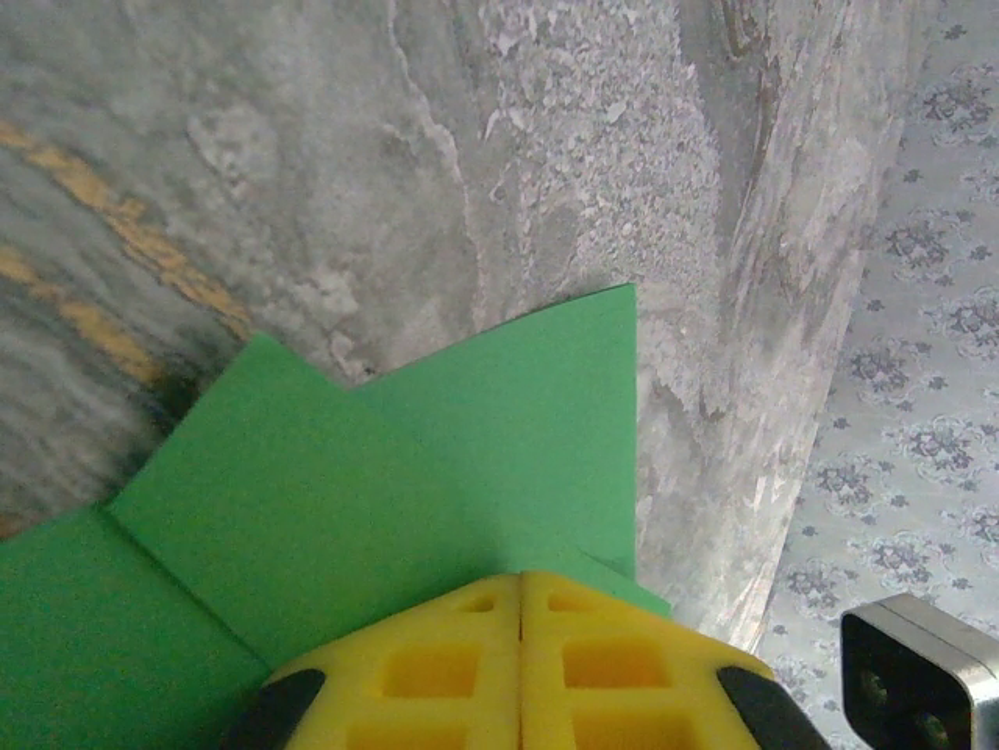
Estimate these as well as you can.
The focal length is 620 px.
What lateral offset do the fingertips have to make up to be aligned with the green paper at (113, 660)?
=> 0.033 metres to the left, more or less.
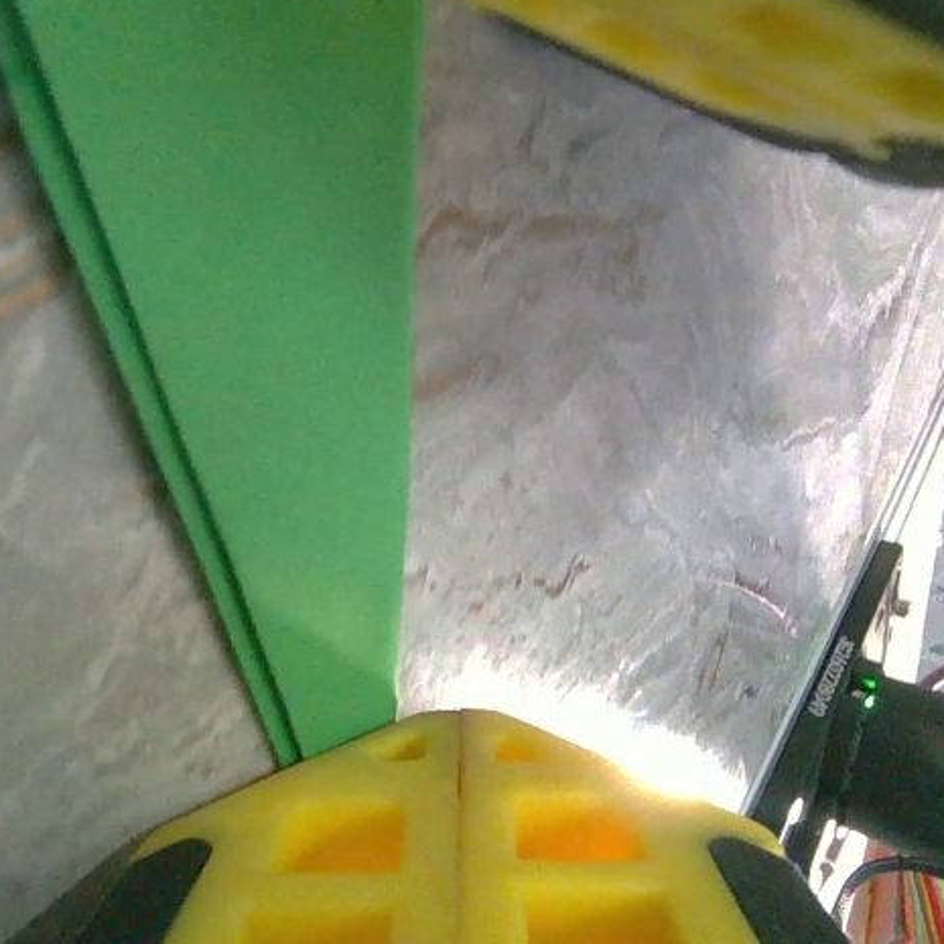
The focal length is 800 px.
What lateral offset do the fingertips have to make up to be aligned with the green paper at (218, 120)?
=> 0.018 metres to the left, more or less.
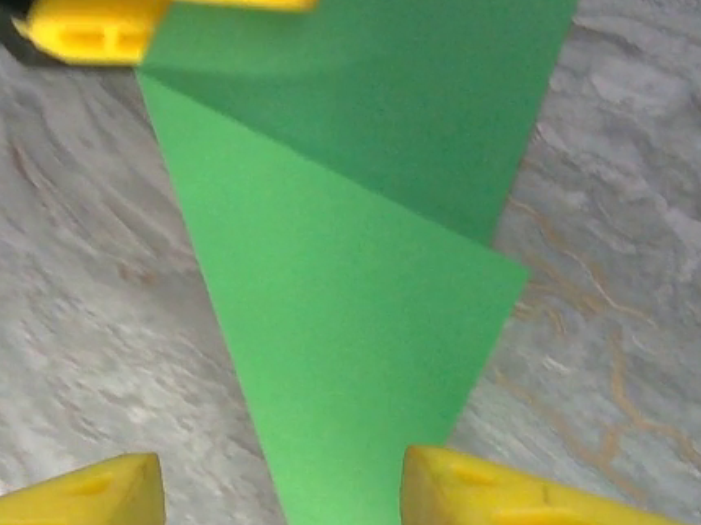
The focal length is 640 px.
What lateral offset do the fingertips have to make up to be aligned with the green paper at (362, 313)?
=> 0.018 metres to the right, more or less.
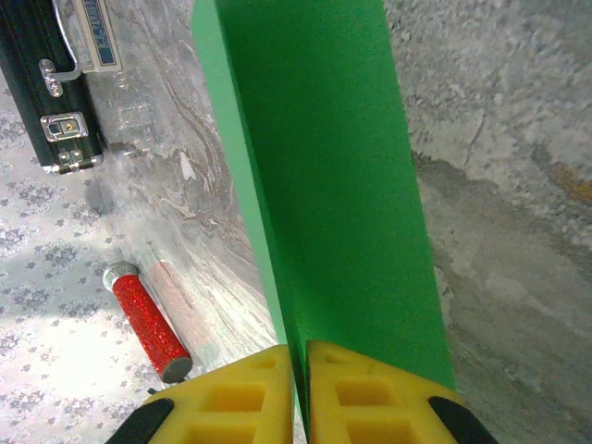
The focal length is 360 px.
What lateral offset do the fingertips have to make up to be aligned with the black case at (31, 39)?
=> 0.265 metres to the left, more or less.
